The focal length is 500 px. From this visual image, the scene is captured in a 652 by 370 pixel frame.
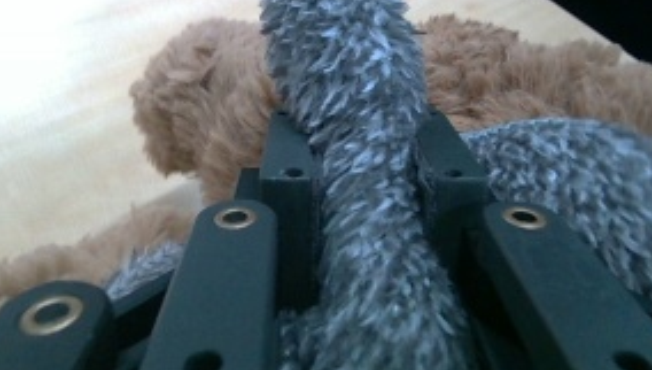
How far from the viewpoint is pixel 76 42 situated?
0.254m

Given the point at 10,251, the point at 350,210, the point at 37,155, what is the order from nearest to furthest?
the point at 350,210
the point at 10,251
the point at 37,155

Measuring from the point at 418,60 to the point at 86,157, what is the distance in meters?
0.167

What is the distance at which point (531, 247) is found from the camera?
70 mm

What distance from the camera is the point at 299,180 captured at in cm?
8.3

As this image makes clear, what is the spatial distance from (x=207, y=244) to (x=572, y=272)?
4.9 centimetres

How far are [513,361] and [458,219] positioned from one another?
0.080 ft

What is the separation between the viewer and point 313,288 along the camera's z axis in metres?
0.086

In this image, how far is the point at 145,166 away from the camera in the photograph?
22.3 cm

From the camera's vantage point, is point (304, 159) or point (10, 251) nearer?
point (304, 159)

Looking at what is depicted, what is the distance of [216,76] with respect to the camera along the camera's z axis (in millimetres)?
145

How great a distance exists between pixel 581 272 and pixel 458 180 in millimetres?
24

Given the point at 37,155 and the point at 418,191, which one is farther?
the point at 37,155

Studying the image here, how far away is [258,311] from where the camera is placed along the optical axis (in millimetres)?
59

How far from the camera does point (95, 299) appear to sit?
0.064m

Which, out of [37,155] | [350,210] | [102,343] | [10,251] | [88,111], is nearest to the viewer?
[102,343]

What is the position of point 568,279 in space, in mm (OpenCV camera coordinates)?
(31, 12, 64)

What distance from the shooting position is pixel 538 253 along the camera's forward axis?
6.9cm

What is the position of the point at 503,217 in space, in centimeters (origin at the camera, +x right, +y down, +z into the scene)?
(2.7, 0.5, 7.7)

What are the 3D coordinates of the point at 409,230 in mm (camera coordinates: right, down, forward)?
(14, 8, 84)

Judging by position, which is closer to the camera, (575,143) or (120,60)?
(575,143)

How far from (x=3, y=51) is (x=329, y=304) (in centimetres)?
23.6
